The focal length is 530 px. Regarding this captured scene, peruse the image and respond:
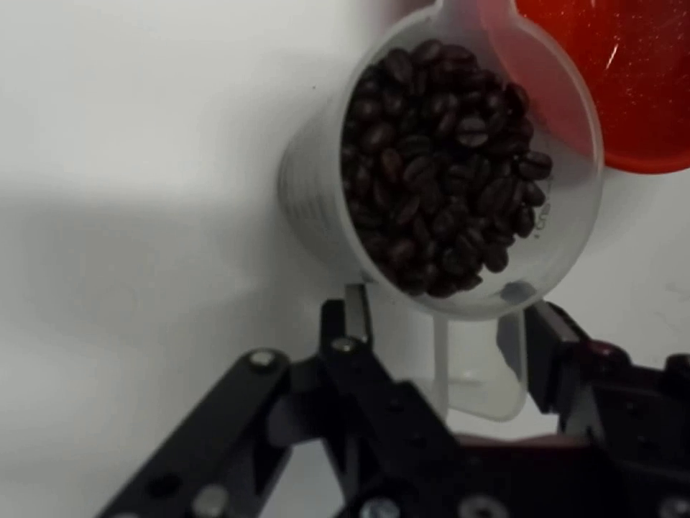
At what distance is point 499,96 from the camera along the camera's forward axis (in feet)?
0.513

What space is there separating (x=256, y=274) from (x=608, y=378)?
136mm

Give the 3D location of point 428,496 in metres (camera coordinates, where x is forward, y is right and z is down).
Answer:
(0.075, 0.012, 0.034)

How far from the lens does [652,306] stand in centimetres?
28.2

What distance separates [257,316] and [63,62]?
11.6cm

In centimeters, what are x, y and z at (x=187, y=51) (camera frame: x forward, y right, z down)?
(19.9, -6.0, -7.9)

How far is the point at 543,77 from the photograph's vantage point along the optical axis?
15.7 cm

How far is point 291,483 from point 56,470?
0.291ft

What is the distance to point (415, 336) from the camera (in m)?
0.235

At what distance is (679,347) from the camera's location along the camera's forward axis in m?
0.288

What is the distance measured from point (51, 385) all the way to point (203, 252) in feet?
0.233

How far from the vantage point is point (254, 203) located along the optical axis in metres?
0.210

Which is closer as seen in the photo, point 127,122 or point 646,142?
point 127,122

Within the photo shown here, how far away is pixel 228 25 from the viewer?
0.669 ft

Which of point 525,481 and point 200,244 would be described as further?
point 200,244

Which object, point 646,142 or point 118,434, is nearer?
point 118,434

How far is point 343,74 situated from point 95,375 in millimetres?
153

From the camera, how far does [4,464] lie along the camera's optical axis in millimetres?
184

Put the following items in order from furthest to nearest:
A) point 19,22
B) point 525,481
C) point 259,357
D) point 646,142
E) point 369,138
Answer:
1. point 646,142
2. point 19,22
3. point 369,138
4. point 259,357
5. point 525,481

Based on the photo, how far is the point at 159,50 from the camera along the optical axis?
196mm

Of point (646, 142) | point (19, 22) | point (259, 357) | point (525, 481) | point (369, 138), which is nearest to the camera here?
point (525, 481)

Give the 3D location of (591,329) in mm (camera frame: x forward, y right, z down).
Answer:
(268, 125, 35)

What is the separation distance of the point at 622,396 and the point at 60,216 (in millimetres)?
181
